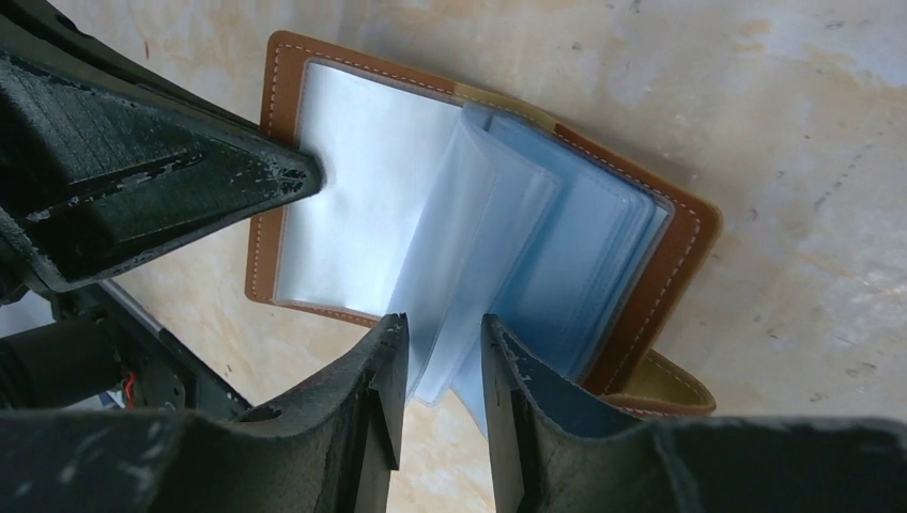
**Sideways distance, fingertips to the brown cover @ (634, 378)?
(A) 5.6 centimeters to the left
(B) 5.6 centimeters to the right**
(B) 5.6 centimeters to the right

